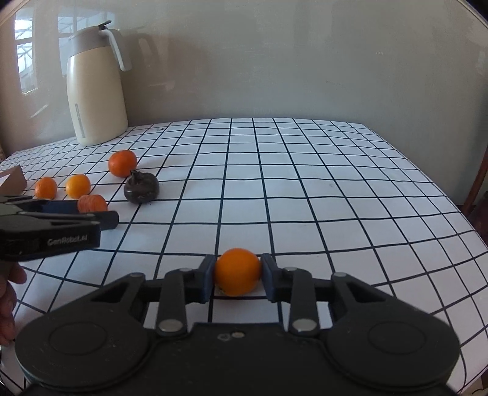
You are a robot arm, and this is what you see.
(1) Planning a pinch grasp on the small orange fruit at (238,268): how wide is it? Give it in centimeters.
Solution: 2.9cm
(2) farther from camera: the dark fruit at (141,189) or the small orange fruit at (238,268)?
Solution: the dark fruit
